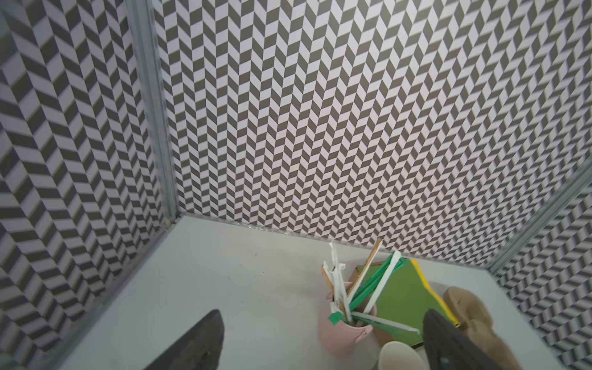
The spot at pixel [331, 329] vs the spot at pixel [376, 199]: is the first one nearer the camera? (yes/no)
Yes

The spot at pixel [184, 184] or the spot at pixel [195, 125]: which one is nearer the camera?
The spot at pixel [195, 125]

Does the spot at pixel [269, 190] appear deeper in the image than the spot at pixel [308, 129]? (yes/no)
Yes

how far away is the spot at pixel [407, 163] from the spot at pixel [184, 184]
Roughly 25.8 inches

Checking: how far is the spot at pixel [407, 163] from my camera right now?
Roughly 23.8 inches

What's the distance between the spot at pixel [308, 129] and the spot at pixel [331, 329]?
Roughly 17.0 inches

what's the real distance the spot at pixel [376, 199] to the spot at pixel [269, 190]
Roughly 13.3 inches

